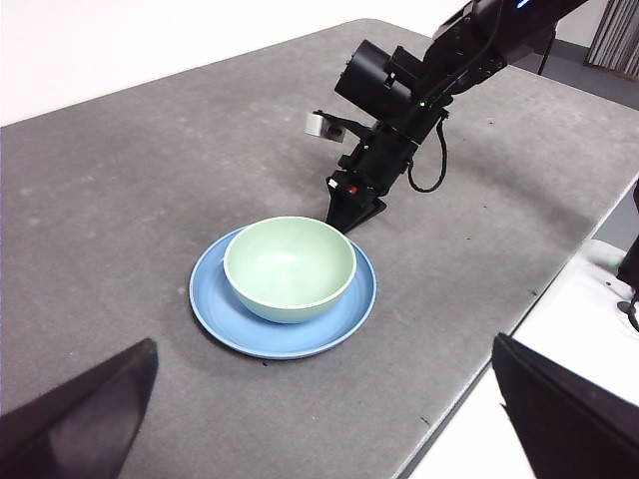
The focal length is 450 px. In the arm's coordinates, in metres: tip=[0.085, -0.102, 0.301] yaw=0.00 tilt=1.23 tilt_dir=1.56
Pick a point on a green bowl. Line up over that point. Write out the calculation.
Green bowl: at (290, 264)
Where the gripper would land: below the picture
Error right in the picture ≈ -0.039 m
Error up in the picture ≈ 0.309 m
Picture right, in the arm's axes = (cos(yaw), sin(yaw)) = (cos(0.00), sin(0.00)) = (1.000, 0.000)
Picture up, in the arm's axes = (-sin(yaw), cos(yaw)) = (0.000, 1.000)
Move = error right × picture right + error up × picture up = -0.039 × (1.000, 0.000) + 0.309 × (0.000, 1.000) = (-0.039, 0.309) m
Goal = tip + move = (0.085, -0.102) + (-0.039, 0.309) = (0.046, 0.207) m
Distance to move = √((-0.039)² + 0.309²) = 0.311 m
Lined up already (within 0.02 m)? 0.311 ≥ 0.02, so no
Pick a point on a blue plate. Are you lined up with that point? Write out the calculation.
Blue plate: at (247, 333)
Where the gripper would land: below the picture
Error right in the picture ≈ -0.077 m
Error up in the picture ≈ 0.217 m
Picture right, in the arm's axes = (cos(yaw), sin(yaw)) = (cos(0.00), sin(0.00)) = (1.000, 0.000)
Picture up, in the arm's axes = (-sin(yaw), cos(yaw)) = (0.000, 1.000)
Move = error right × picture right + error up × picture up = -0.077 × (1.000, 0.000) + 0.217 × (0.000, 1.000) = (-0.077, 0.217) m
Goal = tip + move = (0.085, -0.102) + (-0.077, 0.217) = (0.008, 0.115) m
Distance to move = √((-0.077)² + 0.217²) = 0.230 m
Lined up (within 0.02 m)? 0.230 ≥ 0.02, so no
